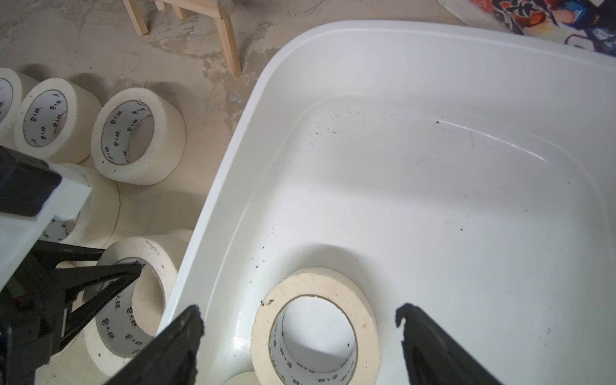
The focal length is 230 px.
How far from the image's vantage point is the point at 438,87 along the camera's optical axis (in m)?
0.23

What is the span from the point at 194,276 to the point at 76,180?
11.2cm

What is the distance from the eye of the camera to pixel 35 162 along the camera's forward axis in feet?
0.51

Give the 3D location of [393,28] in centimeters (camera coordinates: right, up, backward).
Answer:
(7.0, 12.6, -19.3)

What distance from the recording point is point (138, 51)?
0.36 metres

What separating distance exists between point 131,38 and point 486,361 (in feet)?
2.00

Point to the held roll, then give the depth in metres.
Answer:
(160, 255), 0.222 metres

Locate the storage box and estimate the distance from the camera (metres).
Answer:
[297, 70], 0.237 metres

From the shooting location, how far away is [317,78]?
10.10 inches

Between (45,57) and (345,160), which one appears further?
(45,57)

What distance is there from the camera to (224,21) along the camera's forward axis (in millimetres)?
266

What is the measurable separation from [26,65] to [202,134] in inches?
15.77

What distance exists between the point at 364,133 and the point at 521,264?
0.19m

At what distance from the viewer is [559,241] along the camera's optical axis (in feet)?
0.75

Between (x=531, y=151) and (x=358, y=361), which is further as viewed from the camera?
(x=531, y=151)

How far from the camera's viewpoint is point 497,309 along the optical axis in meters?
0.23

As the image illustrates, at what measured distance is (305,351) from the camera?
24.9 centimetres

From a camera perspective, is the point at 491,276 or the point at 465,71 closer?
the point at 465,71

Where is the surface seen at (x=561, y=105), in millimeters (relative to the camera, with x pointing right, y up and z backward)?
(207, 67, -196)
